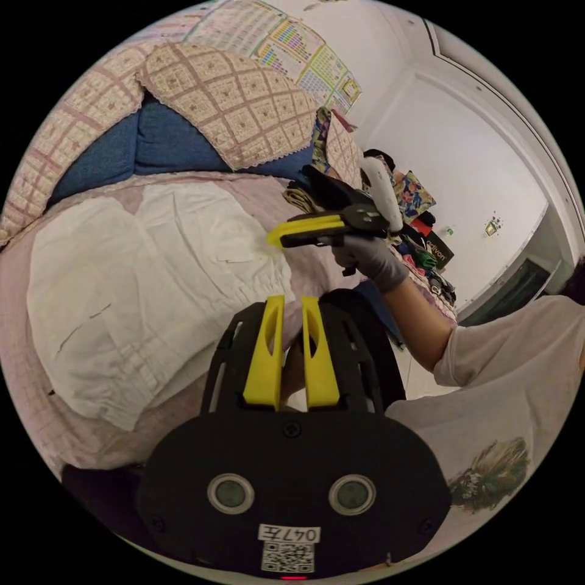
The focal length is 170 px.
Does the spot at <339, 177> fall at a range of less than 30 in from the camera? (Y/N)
N
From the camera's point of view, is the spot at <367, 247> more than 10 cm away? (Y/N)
Y
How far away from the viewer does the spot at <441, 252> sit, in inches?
The depth is 70.0 in.
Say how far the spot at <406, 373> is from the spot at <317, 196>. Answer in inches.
I'd say 61.5 in.
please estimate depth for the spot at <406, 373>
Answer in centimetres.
About 125.9 cm.
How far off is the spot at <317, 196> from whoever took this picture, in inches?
About 27.5 in.
